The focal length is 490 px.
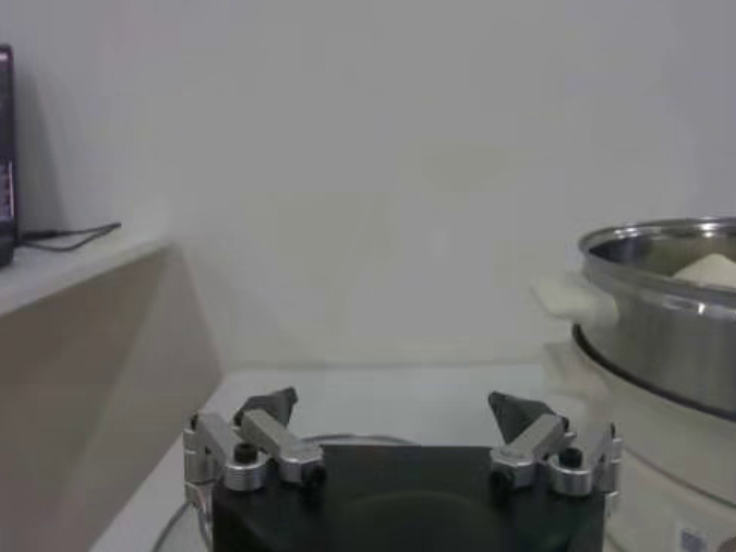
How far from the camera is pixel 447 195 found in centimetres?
64.0

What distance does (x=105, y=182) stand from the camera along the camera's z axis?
689mm

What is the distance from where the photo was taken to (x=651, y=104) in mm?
576

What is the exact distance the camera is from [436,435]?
52.7 cm

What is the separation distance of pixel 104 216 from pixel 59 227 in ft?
0.24

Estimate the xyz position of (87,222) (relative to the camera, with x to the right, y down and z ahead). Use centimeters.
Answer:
(-40.0, -7.6, 70.5)

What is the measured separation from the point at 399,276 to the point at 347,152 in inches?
7.03

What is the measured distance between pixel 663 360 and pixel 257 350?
0.55 m

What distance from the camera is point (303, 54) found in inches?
24.33

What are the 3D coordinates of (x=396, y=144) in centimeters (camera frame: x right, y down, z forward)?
(3.7, -16.8, 63.2)

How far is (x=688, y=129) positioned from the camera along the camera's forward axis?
57.9cm

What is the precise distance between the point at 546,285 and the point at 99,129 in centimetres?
62.0

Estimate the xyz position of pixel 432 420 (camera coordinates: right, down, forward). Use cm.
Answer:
(7.3, 16.3, 55.4)

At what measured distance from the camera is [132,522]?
433 millimetres

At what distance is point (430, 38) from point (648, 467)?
1.660ft

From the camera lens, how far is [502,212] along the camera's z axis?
63.7 centimetres

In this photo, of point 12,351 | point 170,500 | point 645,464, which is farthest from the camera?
point 12,351

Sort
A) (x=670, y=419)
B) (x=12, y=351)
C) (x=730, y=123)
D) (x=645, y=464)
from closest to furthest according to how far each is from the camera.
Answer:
(x=670, y=419), (x=645, y=464), (x=730, y=123), (x=12, y=351)

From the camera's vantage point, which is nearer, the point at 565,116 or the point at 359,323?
the point at 565,116

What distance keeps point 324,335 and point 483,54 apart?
16.46 inches

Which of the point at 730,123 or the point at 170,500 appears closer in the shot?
the point at 170,500

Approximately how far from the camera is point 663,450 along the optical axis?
307 millimetres
